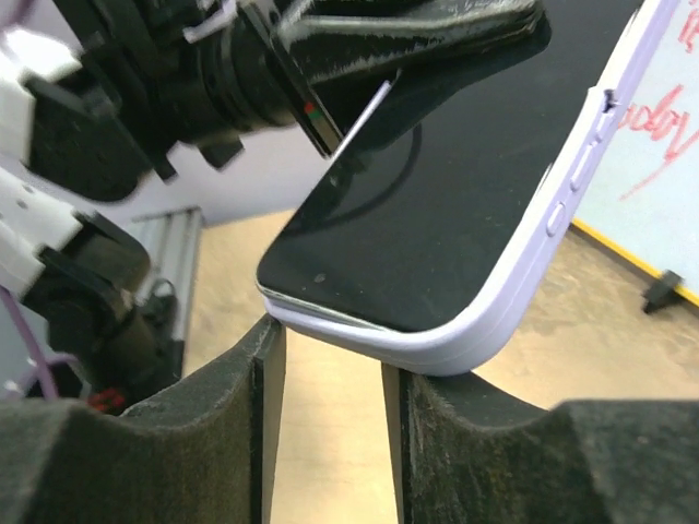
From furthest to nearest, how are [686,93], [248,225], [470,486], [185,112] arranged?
[248,225]
[686,93]
[185,112]
[470,486]

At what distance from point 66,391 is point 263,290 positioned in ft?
1.290

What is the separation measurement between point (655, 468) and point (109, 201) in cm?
29.6

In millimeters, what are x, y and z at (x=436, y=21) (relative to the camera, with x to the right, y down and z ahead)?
(26, -72, 143)

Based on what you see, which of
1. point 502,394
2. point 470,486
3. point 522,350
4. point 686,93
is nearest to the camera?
point 470,486

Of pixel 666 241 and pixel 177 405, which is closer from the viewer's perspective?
pixel 177 405

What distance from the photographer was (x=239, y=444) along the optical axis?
0.250 ft

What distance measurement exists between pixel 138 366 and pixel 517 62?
38.8cm

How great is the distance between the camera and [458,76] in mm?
136

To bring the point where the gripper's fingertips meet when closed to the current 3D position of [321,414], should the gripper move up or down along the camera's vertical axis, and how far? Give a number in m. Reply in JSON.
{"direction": "down", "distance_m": 0.105}

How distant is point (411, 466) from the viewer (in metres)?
0.089

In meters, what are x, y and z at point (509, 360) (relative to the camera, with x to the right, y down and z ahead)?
(0.134, 0.083, 0.398)

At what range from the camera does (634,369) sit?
37.4 centimetres

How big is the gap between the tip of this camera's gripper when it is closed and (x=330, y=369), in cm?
27.7

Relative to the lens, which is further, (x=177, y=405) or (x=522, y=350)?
(x=522, y=350)

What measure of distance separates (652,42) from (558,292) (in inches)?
14.71

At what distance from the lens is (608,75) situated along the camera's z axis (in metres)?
0.104

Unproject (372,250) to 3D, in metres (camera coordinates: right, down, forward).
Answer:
(0.005, -0.003, 0.108)

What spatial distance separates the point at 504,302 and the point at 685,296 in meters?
0.400

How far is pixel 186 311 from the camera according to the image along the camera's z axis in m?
0.501

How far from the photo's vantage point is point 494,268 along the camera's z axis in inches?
3.44

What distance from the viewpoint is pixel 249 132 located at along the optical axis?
0.248 meters

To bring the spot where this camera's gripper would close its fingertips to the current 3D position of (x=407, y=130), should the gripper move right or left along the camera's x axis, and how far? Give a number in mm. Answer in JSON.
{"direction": "right", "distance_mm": 21}

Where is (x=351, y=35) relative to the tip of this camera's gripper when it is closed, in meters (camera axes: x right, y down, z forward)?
(0.006, -0.091, 0.004)

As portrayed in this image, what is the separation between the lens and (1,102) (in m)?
0.247

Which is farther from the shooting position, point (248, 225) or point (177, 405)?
point (248, 225)

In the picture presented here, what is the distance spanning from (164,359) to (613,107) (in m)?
0.424
